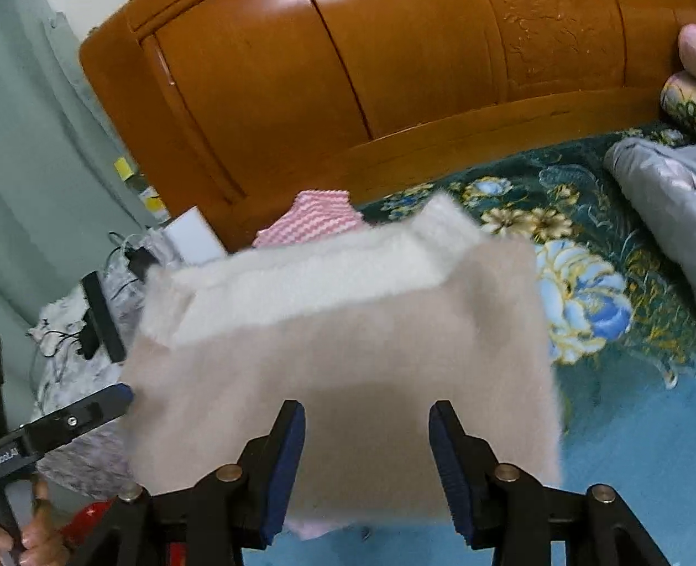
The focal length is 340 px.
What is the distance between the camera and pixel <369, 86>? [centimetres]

51.5 centimetres

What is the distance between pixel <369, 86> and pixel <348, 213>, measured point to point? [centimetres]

24.0 centimetres

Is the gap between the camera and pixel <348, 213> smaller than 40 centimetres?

no

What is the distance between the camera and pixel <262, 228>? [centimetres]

67.1 centimetres

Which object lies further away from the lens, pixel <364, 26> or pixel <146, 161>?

pixel <146, 161>

